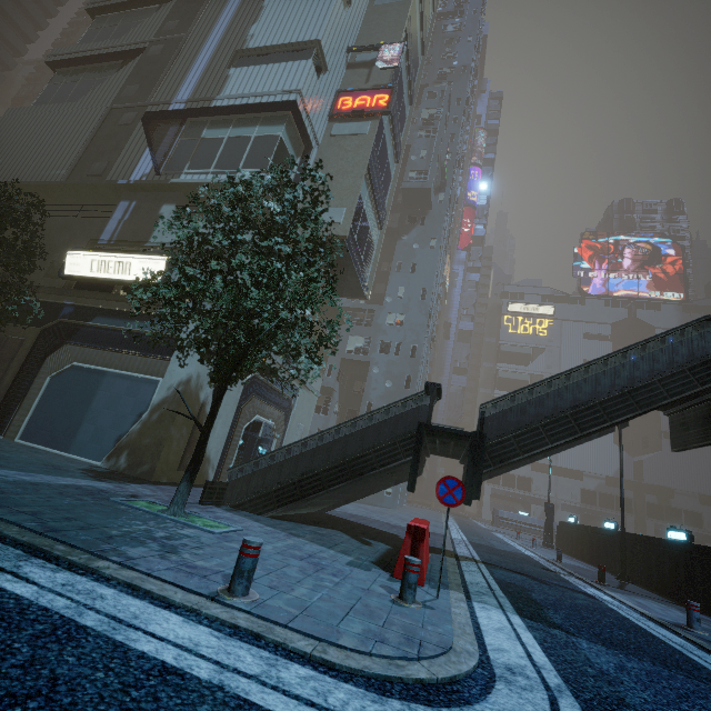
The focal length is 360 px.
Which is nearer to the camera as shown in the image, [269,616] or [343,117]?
[269,616]

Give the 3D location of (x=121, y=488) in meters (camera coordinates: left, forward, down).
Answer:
(5.72, 8.70, 3.25)

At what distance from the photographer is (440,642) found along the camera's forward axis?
387cm

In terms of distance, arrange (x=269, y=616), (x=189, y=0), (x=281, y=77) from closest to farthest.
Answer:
(x=269, y=616), (x=281, y=77), (x=189, y=0)

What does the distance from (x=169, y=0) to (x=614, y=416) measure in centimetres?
3622

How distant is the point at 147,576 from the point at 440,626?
3.48m

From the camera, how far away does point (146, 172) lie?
1716 centimetres

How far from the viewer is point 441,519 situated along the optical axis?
96.0 ft

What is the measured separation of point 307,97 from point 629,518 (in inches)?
3009

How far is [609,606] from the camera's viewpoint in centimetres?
867

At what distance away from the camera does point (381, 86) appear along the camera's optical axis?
20.0 meters

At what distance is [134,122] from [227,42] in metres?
6.97

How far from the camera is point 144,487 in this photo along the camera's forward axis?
31.9 feet

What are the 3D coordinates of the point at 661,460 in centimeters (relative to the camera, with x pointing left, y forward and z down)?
(-5365, 6231, 1840)

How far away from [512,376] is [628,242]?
40148 mm

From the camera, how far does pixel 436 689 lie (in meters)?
3.05

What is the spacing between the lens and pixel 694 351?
8.71 meters

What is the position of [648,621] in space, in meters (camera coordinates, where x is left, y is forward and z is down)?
(-6.53, 7.93, 5.94)

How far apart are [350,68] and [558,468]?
2795 inches

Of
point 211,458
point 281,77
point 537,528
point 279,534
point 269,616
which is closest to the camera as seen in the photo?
point 269,616

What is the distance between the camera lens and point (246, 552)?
12.9 ft

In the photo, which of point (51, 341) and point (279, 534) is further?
point (51, 341)

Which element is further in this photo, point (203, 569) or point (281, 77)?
point (281, 77)
